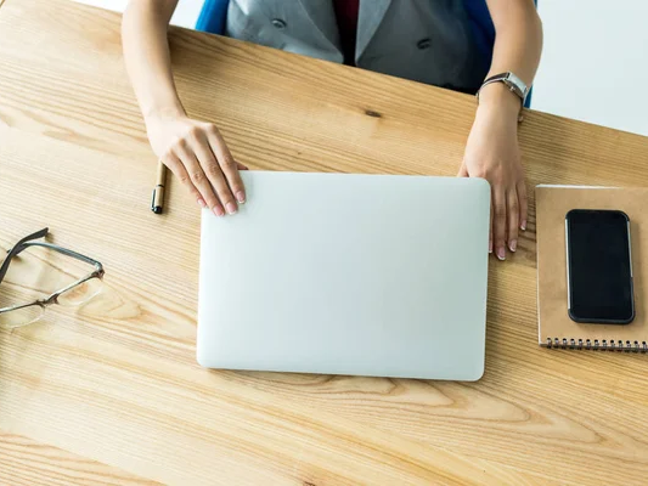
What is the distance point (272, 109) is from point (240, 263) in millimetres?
238

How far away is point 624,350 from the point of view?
0.77 m

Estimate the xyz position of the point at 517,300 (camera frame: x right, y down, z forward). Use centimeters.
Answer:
(23, 7, 79)

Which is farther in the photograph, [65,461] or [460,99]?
[460,99]

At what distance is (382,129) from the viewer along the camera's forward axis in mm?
864

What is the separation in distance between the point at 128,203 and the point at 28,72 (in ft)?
0.82

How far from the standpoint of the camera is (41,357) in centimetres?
77

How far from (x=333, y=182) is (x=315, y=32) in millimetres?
357

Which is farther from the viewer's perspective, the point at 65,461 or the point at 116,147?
the point at 116,147

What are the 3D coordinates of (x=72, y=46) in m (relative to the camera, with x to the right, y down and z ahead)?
(-0.35, -0.27, 0.91)

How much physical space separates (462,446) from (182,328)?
13.6 inches

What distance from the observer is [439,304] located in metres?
0.74

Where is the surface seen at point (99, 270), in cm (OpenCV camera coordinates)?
(-27, 3, 80)

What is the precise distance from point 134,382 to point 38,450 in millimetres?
125

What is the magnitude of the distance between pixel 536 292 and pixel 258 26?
589 mm

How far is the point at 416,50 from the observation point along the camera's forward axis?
3.38 feet

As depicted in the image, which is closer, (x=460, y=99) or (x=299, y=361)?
(x=299, y=361)

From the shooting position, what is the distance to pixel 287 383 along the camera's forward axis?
759mm

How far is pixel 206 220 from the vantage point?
0.76m

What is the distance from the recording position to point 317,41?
1025mm

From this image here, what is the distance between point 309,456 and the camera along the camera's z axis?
28.7 inches
